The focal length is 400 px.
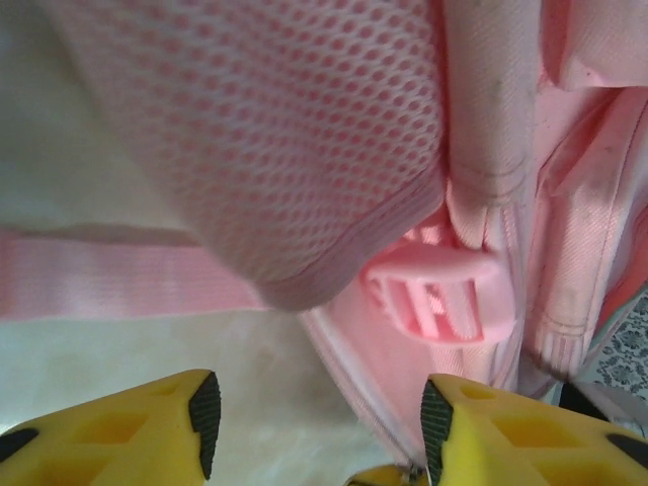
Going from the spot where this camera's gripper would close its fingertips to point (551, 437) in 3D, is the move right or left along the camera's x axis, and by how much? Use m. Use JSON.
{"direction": "right", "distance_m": 0.039}

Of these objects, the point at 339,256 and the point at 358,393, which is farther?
the point at 358,393

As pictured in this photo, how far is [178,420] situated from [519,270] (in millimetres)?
86

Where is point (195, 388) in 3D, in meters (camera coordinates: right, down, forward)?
(-0.024, 0.029, 0.080)

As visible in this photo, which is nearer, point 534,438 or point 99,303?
point 534,438

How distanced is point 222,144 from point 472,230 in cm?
6.2

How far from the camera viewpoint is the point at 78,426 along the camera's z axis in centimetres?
6.6

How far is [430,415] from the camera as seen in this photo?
0.286ft

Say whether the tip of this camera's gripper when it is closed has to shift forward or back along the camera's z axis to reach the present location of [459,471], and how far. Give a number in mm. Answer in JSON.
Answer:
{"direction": "back", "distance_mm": 23}

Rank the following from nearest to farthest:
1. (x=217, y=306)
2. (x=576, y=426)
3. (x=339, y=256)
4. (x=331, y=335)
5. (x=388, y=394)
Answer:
(x=576, y=426) → (x=339, y=256) → (x=331, y=335) → (x=388, y=394) → (x=217, y=306)

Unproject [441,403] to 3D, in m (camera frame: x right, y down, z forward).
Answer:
(0.025, 0.031, 0.079)

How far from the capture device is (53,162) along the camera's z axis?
118 millimetres

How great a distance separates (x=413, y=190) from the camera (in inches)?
3.63

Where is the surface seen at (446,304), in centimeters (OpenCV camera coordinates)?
(3.4, 1.5, 10.5)

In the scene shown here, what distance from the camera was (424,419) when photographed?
0.09 m

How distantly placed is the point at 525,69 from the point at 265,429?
0.19m

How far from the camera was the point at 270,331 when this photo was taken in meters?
0.19

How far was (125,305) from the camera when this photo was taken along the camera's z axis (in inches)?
5.47

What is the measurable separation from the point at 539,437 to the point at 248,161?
0.236 ft

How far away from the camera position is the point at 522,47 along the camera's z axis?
0.241 feet

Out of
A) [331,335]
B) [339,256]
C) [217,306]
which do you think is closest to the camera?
[339,256]

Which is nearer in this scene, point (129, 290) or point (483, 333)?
point (483, 333)

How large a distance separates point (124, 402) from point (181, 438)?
0.043ft

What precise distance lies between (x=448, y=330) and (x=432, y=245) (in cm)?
2.5

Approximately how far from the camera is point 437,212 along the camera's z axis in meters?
0.10

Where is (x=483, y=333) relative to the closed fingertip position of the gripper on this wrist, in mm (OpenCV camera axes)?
(45, -10, 15)

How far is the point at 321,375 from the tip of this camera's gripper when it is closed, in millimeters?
132
